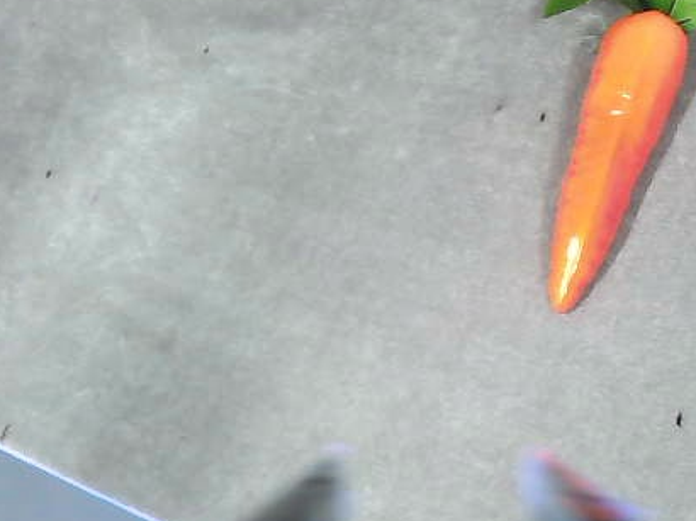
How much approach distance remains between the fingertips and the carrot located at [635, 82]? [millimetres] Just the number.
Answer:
240
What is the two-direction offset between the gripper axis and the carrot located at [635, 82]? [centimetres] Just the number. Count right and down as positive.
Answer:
(+9, -5)
